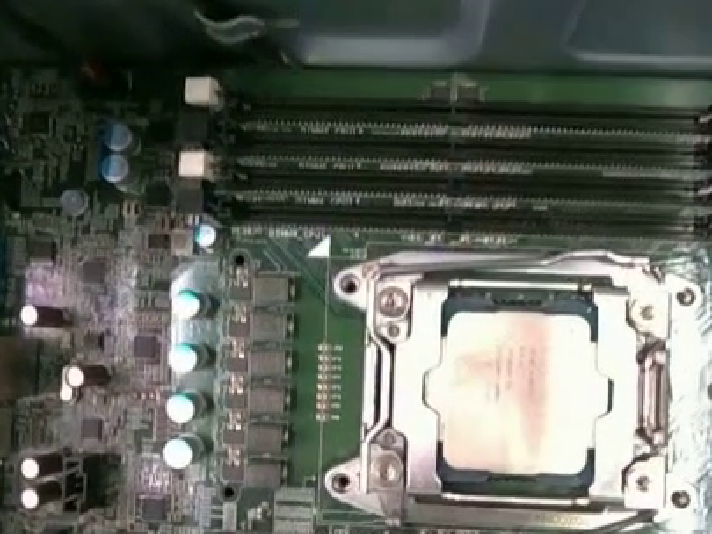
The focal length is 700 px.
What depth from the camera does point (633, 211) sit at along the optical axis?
0.633ft

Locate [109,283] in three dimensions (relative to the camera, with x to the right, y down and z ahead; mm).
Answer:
(-71, 5, 204)

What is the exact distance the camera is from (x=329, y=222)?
19.9 centimetres

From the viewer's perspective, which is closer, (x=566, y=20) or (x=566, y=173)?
(x=566, y=20)

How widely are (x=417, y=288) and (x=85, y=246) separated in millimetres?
97

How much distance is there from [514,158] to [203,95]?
0.283 ft

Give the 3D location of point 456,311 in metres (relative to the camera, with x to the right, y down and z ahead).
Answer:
(0.028, 0.012, 0.191)

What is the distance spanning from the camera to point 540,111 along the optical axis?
0.645 ft

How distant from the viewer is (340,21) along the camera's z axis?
18.7cm

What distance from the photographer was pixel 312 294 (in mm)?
199

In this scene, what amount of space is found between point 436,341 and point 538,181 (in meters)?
0.053

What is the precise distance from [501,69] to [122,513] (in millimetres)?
167

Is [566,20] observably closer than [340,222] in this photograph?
Yes

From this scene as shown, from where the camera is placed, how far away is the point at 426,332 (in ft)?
0.620

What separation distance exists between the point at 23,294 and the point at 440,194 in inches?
4.89

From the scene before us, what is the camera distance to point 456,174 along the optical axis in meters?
0.195

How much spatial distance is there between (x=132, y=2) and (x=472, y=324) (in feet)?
0.387

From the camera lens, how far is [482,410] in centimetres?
18.5

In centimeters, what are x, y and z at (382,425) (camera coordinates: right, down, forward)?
(0.7, 4.4, 18.9)

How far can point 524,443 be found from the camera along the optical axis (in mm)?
183
